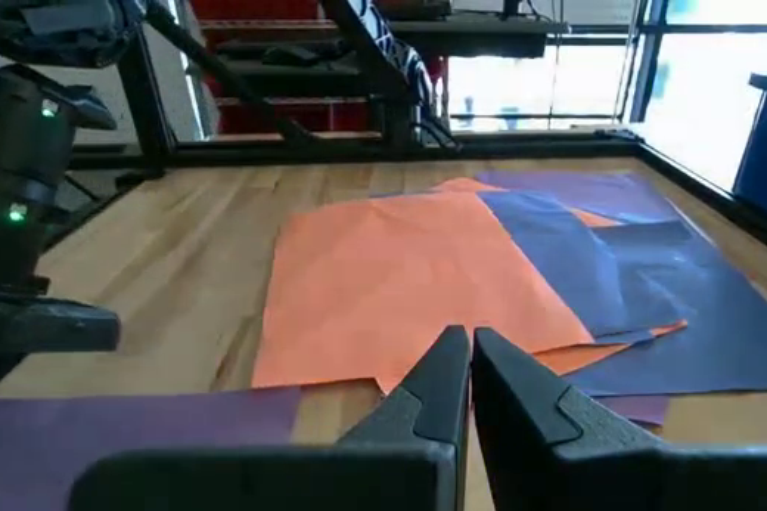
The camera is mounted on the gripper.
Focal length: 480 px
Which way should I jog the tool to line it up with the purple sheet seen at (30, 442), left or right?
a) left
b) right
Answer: a) left
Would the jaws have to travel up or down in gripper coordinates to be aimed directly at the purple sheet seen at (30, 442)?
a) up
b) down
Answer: b) down
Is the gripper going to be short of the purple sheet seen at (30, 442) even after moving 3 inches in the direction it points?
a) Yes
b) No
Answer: a) Yes
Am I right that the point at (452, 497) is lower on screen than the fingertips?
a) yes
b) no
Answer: a) yes
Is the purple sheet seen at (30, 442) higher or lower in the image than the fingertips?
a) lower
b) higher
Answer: a) lower
